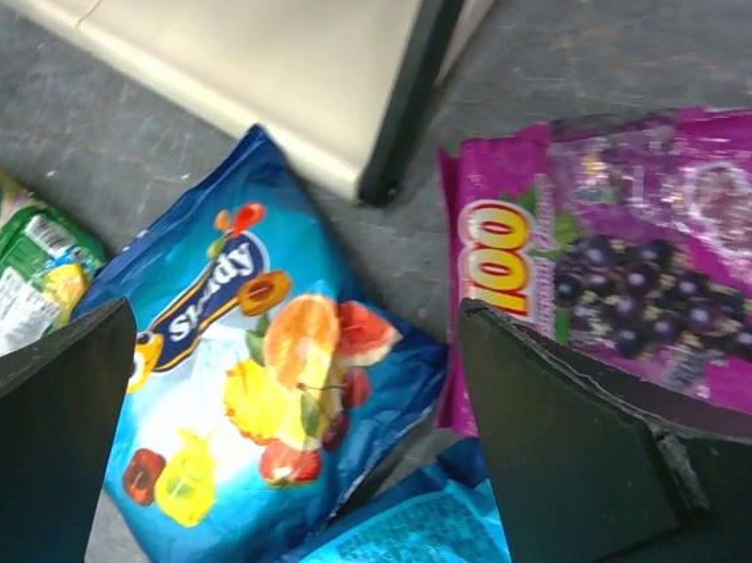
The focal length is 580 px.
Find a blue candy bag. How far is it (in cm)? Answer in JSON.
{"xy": [284, 384], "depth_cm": 26.0}
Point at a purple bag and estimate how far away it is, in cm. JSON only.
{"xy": [659, 237], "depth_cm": 23.0}
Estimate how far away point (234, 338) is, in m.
0.272
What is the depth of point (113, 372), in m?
0.132
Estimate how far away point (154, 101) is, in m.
0.383
